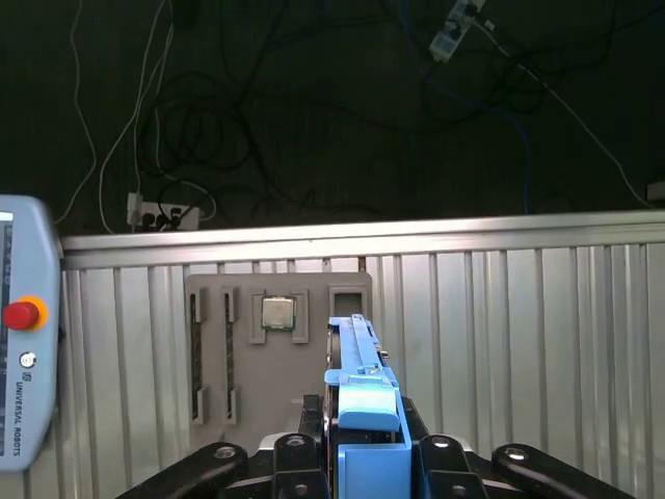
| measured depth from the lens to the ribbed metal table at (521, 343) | 18.4 inches |
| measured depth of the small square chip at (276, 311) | 17.5 inches |
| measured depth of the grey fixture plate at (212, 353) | 17.9 inches |
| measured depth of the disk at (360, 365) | 6.3 inches |
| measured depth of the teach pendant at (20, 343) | 17.0 inches |
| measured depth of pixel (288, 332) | 17.9 inches |
